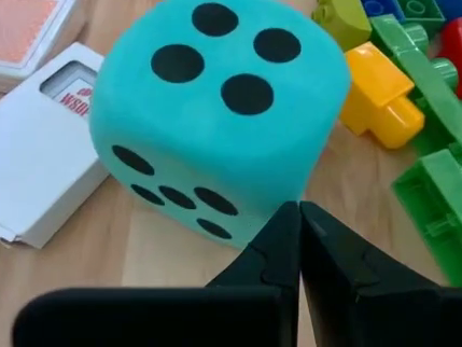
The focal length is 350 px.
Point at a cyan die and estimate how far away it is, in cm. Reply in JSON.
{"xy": [223, 81], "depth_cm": 11.4}
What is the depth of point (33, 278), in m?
0.150
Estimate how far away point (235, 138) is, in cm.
10.6
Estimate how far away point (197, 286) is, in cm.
15.8
